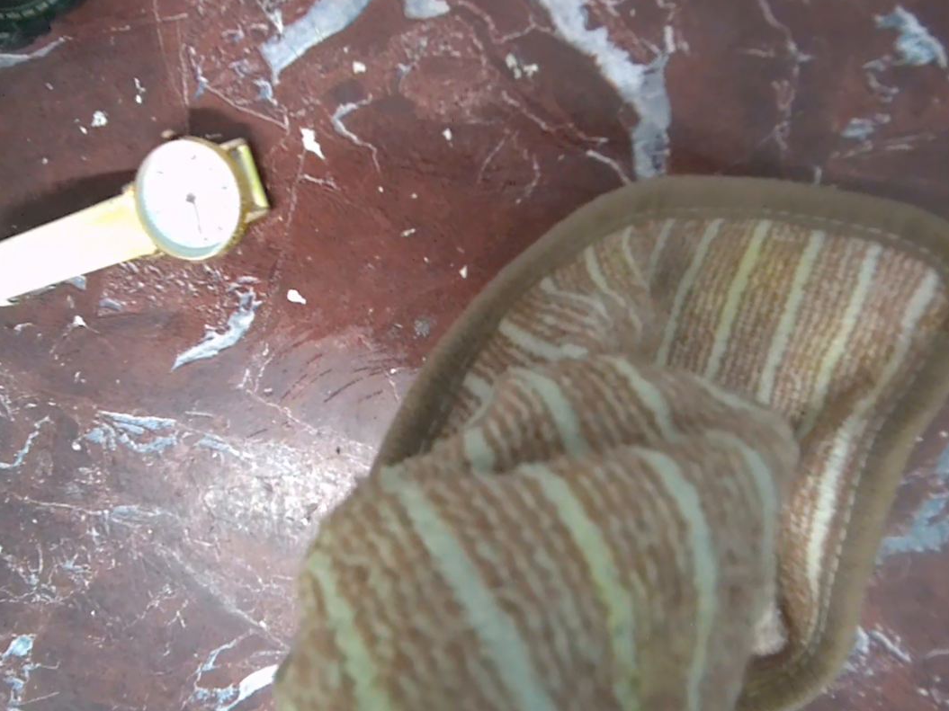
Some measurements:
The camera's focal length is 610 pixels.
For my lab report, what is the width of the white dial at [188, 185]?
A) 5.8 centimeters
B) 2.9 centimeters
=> B)
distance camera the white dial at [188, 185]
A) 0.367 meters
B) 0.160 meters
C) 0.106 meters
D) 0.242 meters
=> B)
